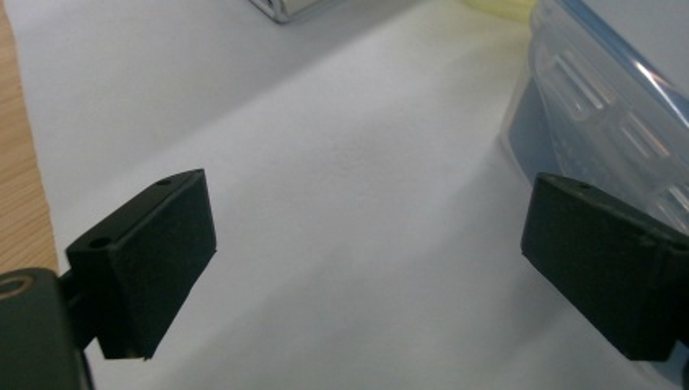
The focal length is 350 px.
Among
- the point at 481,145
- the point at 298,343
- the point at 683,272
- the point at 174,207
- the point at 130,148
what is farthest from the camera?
the point at 130,148

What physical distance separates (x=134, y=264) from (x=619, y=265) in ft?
0.297

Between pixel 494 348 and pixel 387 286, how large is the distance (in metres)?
0.039

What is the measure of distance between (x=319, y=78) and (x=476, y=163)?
0.091 metres

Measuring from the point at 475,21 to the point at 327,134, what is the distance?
0.110 metres

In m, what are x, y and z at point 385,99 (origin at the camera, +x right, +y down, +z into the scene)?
(0.021, -0.046, 0.171)

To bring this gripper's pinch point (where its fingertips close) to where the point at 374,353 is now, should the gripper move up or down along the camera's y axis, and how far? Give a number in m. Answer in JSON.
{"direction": "down", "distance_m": 0.045}

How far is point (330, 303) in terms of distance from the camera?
12.3 centimetres

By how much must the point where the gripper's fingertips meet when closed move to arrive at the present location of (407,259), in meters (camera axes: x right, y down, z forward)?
(0.013, 0.017, 0.016)

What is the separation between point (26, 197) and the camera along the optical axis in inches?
6.43

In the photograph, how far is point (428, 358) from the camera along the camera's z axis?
0.111m

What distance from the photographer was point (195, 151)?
0.545 feet

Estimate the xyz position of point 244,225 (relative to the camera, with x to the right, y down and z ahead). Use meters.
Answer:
(-0.040, 0.012, 0.143)

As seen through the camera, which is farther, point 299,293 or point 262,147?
point 262,147

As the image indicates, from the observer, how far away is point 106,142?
0.176 metres

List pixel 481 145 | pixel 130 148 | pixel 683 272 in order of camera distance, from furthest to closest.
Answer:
pixel 130 148
pixel 481 145
pixel 683 272

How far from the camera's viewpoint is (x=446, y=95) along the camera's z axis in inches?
6.63

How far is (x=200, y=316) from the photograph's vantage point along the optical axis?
0.125m

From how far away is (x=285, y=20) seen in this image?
20.8 centimetres

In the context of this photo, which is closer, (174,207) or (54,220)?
(174,207)

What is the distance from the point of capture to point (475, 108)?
0.532 ft

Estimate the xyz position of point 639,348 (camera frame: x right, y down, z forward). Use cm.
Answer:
(5.4, 2.8, 6.4)

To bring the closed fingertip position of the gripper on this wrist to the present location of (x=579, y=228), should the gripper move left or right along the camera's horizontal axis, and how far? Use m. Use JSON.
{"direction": "right", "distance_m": 0.040}

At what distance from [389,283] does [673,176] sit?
0.269 feet

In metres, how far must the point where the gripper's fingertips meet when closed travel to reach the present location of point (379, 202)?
0.030

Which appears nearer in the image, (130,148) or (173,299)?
(173,299)

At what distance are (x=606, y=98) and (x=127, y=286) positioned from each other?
0.113 m
